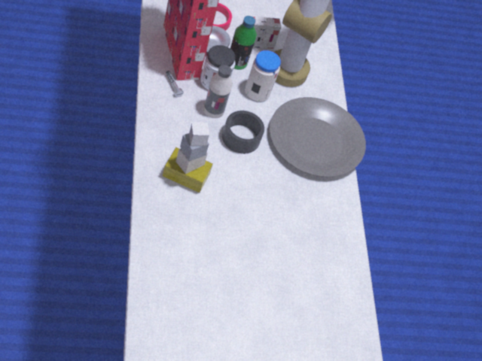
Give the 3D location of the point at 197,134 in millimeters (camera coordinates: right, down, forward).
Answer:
(-91, -96, 1687)

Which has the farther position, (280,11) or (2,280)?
(2,280)

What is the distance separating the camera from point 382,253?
2920mm

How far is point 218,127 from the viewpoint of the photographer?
6.344ft

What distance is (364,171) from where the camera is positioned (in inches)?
122.92

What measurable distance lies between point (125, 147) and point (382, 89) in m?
1.149

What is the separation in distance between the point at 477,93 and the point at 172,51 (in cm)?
192.2

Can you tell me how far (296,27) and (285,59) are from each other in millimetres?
122

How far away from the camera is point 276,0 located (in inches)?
87.96

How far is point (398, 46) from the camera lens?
140.54 inches

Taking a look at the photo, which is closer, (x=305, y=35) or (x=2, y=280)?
(x=305, y=35)

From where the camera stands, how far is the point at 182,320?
1.630m

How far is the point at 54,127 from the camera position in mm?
2935

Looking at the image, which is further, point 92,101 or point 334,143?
point 92,101

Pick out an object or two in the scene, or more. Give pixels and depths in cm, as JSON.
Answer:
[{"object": "block", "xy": [189, 178], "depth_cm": 178.7}, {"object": "bolt", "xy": [173, 83], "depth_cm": 196.2}]

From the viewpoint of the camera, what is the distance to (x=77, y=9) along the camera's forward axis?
3.292 metres

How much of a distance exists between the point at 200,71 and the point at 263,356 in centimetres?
73.7

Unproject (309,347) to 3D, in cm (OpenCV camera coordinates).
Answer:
(14.1, 34.5, 165.5)
